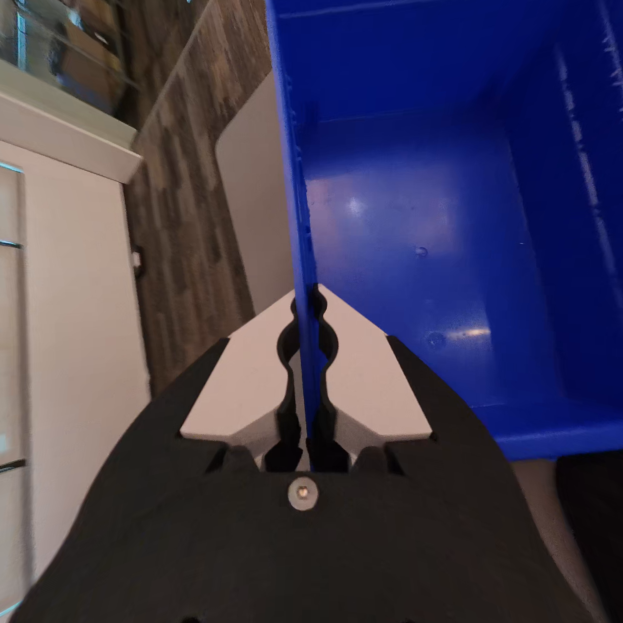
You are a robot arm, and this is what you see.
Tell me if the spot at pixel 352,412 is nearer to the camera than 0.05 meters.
No
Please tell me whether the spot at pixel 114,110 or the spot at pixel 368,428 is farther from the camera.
The spot at pixel 114,110
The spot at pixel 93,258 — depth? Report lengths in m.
2.29 meters
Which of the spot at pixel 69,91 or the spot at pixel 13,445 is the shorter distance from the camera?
The spot at pixel 13,445
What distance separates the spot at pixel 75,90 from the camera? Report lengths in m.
2.41 meters
